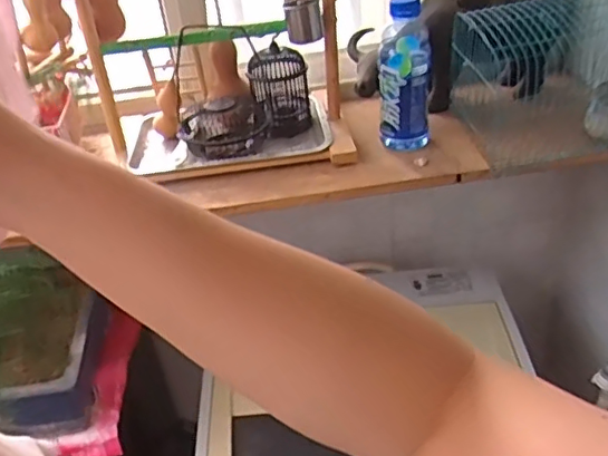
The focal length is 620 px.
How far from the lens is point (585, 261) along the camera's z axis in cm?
101.8

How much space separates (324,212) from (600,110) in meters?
0.439

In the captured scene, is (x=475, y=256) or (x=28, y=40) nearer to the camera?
(x=28, y=40)

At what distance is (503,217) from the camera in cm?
113.3

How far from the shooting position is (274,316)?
281mm

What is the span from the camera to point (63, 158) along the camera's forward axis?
236mm

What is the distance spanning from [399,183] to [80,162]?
2.023 ft

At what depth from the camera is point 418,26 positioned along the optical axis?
2.715ft

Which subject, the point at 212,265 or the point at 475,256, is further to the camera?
the point at 475,256

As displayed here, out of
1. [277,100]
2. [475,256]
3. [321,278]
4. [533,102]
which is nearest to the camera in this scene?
[321,278]

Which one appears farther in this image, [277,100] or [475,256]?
[475,256]

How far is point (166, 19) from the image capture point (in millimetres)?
953

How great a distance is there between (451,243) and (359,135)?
0.389 meters

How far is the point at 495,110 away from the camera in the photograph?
0.887m

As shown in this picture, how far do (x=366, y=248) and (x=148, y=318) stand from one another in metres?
0.934

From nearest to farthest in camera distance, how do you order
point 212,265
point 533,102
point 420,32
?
point 212,265
point 420,32
point 533,102

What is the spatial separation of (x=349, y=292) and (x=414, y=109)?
583mm

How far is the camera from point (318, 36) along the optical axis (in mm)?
800

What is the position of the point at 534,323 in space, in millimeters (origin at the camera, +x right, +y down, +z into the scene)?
(458, 190, 1249)

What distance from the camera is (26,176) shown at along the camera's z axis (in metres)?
0.230

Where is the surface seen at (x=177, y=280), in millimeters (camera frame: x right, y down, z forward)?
(-54, 22, 265)

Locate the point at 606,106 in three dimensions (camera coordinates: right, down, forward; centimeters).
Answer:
(38.8, -15.6, 80.1)

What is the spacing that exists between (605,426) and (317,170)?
0.627m
